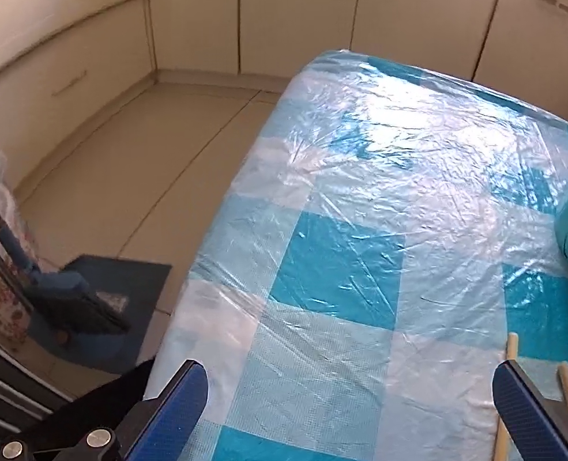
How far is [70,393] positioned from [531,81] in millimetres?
1319

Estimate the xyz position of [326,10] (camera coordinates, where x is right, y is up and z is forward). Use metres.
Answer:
(0.093, 0.636, 0.876)

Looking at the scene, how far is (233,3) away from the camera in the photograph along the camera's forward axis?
37.16 inches

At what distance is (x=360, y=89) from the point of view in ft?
0.92

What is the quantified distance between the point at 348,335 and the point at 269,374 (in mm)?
36

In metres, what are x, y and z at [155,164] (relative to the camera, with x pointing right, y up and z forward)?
(-0.356, 0.184, 0.923)

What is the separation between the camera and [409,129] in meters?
0.24

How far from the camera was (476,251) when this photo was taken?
166mm

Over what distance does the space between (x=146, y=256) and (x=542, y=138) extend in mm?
713

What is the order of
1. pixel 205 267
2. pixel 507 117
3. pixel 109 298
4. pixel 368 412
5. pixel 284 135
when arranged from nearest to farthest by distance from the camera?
pixel 368 412 → pixel 205 267 → pixel 284 135 → pixel 507 117 → pixel 109 298

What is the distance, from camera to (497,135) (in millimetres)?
247

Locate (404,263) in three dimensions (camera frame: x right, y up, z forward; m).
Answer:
(0.057, -0.015, 0.161)

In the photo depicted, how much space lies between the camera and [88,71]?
0.92m

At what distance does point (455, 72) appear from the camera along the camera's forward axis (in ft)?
2.81

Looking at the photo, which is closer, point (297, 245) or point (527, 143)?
point (297, 245)

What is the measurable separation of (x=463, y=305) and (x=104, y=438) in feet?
0.49

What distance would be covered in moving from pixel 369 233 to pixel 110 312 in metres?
0.40

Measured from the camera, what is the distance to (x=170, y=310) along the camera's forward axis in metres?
0.62

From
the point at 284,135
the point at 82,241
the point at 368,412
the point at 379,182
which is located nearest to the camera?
the point at 368,412

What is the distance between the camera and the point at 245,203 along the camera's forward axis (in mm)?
187

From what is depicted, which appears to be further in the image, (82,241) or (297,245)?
(82,241)

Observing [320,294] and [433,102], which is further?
[433,102]

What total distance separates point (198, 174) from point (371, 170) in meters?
0.74
